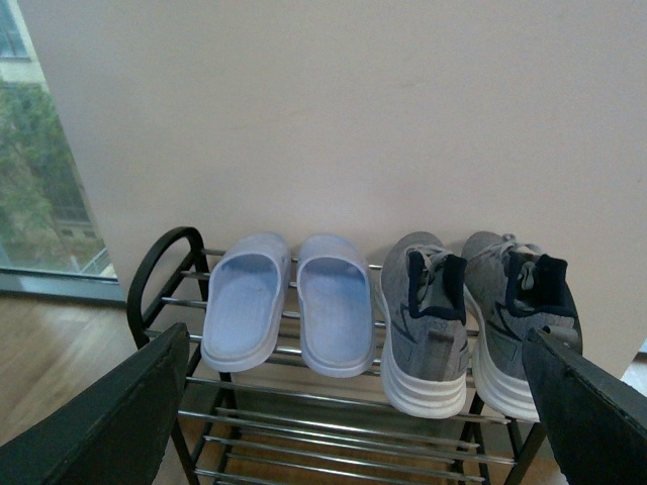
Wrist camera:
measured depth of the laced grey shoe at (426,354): 36.0 centimetres.
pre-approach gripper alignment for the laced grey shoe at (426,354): 8.3 centimetres to the right, then 19.4 centimetres down.
